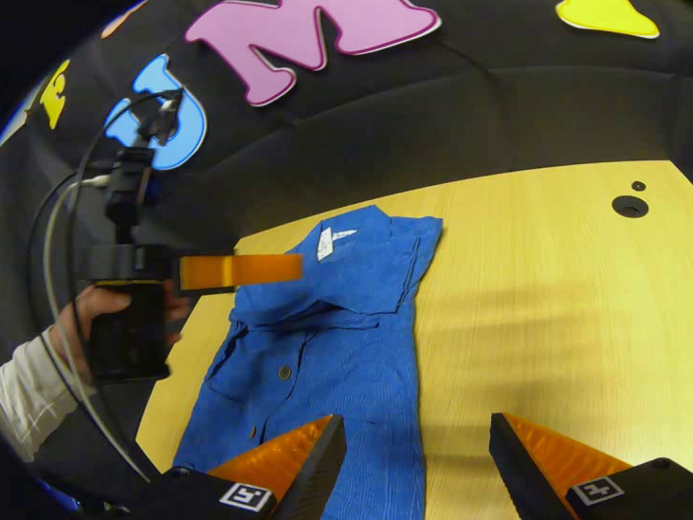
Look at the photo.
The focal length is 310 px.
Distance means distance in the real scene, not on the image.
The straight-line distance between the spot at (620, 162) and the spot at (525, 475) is fifty-seven centimetres.
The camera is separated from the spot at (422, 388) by twenty-seven centimetres.
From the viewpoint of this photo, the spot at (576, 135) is thirty-five centimetres away.
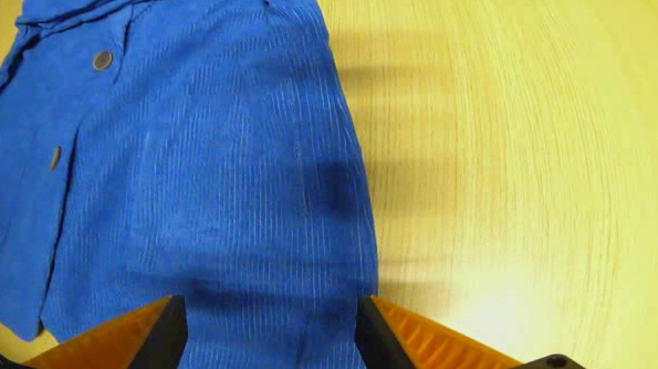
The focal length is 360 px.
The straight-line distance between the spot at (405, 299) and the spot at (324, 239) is six centimetres.
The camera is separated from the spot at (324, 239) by nineteen centimetres.
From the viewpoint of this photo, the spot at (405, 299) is eighteen centimetres away.
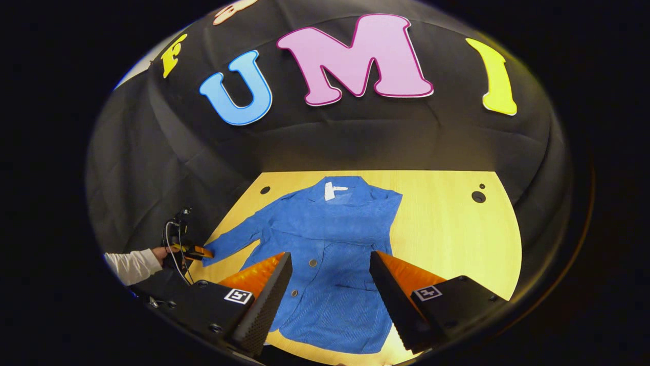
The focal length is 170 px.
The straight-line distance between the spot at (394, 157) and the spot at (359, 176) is fifteen centimetres.
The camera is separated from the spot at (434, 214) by thirty-eight centimetres.
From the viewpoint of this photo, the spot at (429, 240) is thirty-three centimetres away.
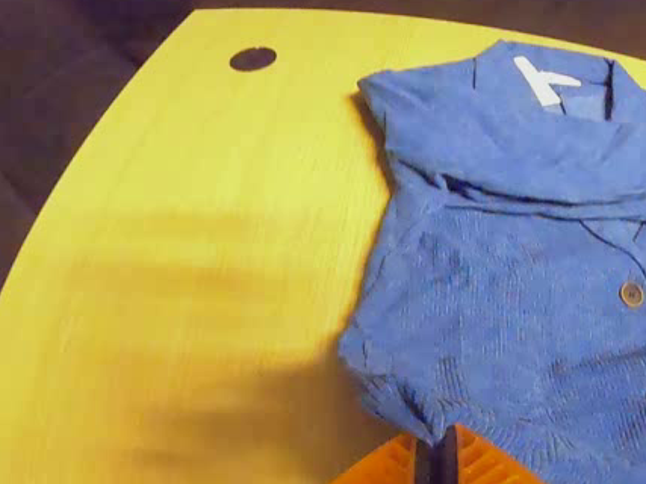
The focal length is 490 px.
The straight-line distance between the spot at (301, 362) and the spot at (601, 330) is twenty-one centimetres.
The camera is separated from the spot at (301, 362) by thirty-one centimetres.
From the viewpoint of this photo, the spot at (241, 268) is thirty-six centimetres away.
